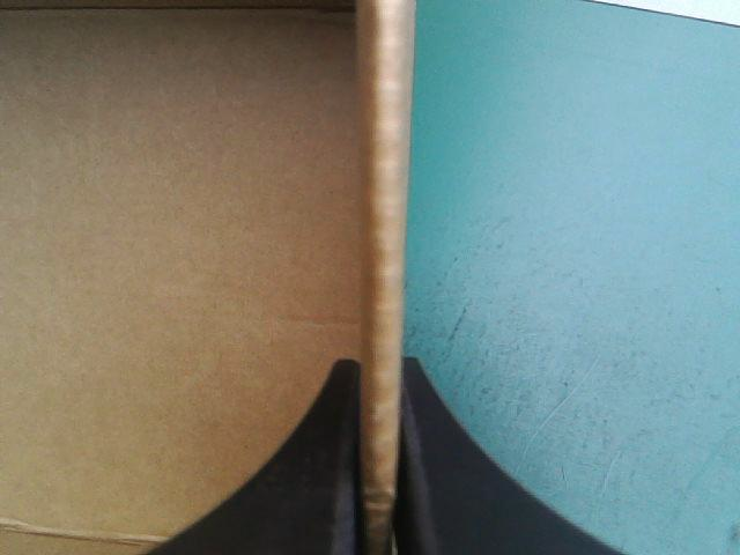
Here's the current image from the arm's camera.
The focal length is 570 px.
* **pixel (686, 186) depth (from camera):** 0.412 m
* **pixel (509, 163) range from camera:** 0.444 m
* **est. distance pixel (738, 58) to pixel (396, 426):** 0.483 m
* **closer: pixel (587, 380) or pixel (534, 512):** pixel (534, 512)
